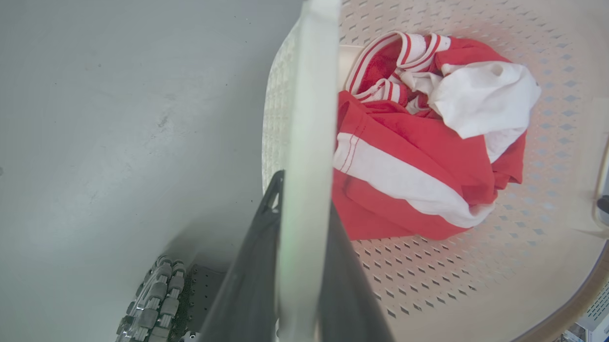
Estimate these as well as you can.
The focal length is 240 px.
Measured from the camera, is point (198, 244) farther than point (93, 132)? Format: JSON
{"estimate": true}
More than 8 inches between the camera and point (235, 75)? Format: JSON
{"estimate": true}
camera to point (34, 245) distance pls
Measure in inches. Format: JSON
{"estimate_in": 13.5}
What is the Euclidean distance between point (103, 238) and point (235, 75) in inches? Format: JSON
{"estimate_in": 13.0}
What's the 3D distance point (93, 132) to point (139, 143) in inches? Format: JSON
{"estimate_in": 2.4}
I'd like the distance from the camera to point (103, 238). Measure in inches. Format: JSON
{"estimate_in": 14.6}
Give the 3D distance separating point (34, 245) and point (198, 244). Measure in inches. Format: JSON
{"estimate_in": 9.4}
